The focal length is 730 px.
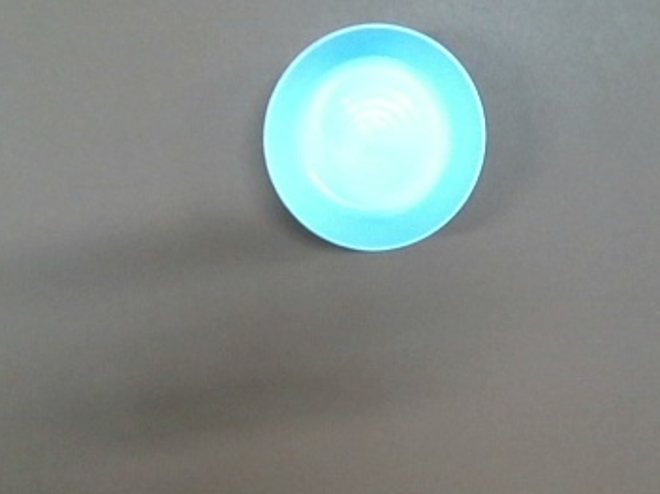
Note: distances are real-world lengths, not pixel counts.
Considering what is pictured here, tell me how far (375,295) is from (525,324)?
0.316ft

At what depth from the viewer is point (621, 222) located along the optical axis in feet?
1.446

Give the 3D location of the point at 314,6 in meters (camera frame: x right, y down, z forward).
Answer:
(-0.008, -0.137, 0.431)

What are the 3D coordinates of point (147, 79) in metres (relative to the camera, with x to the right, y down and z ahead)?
(-0.107, -0.098, 0.441)

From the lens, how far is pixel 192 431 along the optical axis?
475 millimetres

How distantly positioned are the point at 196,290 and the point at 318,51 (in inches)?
6.39

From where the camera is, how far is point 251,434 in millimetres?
473

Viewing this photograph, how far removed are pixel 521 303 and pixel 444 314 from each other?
4.8cm

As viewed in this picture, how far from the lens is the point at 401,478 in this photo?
47.3 centimetres

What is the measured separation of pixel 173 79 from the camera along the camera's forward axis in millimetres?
441

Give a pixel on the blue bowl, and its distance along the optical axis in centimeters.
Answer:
(375, 138), 43.5 centimeters

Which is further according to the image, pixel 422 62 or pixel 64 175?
pixel 64 175

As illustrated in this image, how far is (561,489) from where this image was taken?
1.539 feet

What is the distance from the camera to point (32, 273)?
463mm

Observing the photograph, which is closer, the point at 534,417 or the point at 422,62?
the point at 422,62

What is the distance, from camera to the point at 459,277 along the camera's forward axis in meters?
0.451

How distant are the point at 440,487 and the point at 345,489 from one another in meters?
0.064
